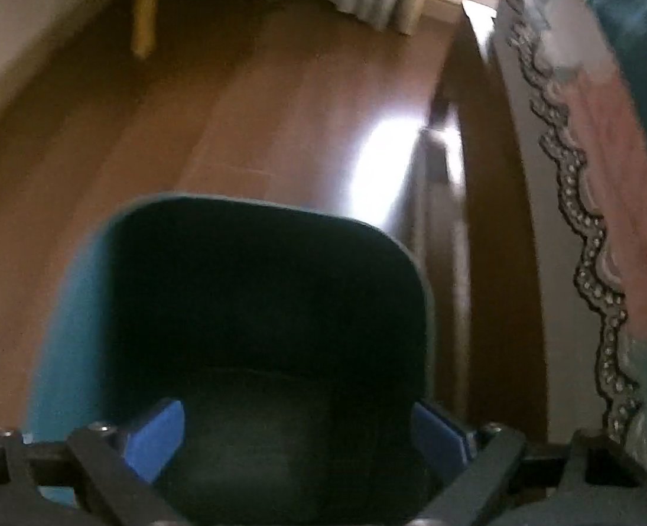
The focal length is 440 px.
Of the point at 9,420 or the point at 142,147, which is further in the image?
the point at 142,147

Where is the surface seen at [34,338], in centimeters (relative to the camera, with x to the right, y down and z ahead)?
(-40.5, 9.8, 51.3)

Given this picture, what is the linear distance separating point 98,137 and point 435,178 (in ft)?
1.997

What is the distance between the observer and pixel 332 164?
2.440 feet

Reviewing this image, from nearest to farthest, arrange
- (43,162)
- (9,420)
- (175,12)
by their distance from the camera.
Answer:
(9,420)
(43,162)
(175,12)

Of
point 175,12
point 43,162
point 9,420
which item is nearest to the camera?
point 9,420

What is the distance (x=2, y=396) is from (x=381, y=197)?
659 mm

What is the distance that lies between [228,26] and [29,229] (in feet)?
2.212

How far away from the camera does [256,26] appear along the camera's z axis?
961 millimetres

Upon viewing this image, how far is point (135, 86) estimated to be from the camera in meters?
0.799

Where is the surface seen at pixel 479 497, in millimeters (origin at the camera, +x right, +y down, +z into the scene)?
(27, 39, 63)

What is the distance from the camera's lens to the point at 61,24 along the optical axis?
806mm

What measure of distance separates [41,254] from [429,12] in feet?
3.755

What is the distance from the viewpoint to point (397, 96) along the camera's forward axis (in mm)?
877

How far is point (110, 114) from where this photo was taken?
0.751m

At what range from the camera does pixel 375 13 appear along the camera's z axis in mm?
1000

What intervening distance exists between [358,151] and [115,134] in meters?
0.448

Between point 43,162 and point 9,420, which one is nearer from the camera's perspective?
point 9,420

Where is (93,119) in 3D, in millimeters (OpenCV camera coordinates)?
(-444, -290, 742)

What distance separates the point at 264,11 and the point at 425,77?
45.3cm

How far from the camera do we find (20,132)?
711mm

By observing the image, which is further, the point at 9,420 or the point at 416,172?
the point at 416,172

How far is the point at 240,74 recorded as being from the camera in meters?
0.848
